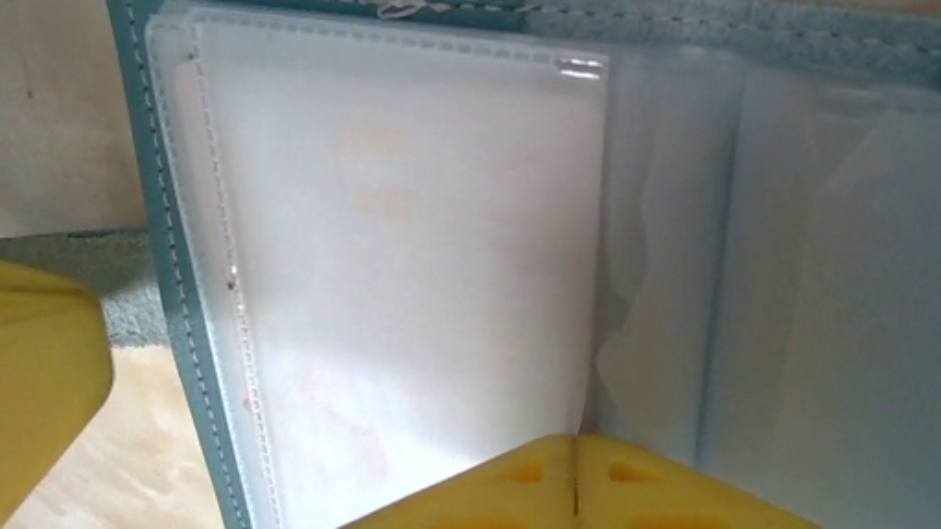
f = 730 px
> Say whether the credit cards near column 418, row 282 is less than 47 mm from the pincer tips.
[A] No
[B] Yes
B
